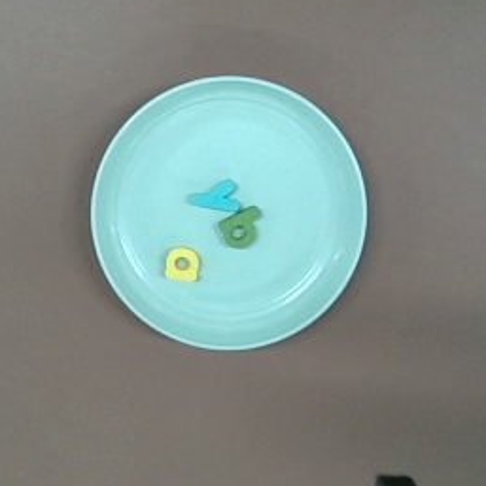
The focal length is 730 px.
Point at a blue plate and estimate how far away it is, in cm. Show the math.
Position in the image: (216, 144)
Edge pixels: (91, 213), (365, 213)
Apparent size = 365 − 91 = 274 px
Real size ≈ 19.7 cm
Depth = focal length × real size / apparent size = 730 × 19.7 / 274 = 52.5 cm
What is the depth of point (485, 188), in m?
0.545
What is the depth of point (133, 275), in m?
0.545
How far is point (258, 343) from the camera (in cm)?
54.3
